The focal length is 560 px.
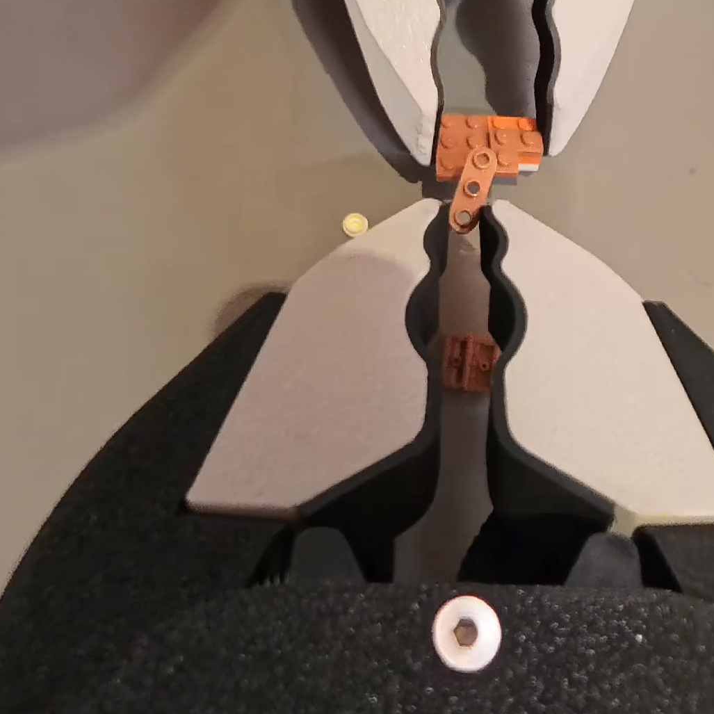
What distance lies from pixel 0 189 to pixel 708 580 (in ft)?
0.68

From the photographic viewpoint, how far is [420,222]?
0.11m

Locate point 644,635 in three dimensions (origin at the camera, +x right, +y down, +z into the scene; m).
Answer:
(0.026, 0.024, 0.052)

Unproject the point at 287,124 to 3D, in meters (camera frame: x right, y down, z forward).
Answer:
(-0.023, -0.081, 0.187)

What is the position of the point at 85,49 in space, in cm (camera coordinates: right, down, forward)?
(-9.0, -10.6, 19.4)

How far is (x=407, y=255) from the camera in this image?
0.343 feet

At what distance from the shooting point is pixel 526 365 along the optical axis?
8.2 centimetres

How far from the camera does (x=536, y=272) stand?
0.10 meters

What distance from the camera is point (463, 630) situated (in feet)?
0.19

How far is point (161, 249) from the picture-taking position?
18.1 cm

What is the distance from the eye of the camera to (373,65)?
5.55 inches

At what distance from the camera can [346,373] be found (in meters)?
0.09

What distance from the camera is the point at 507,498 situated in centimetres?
7.9
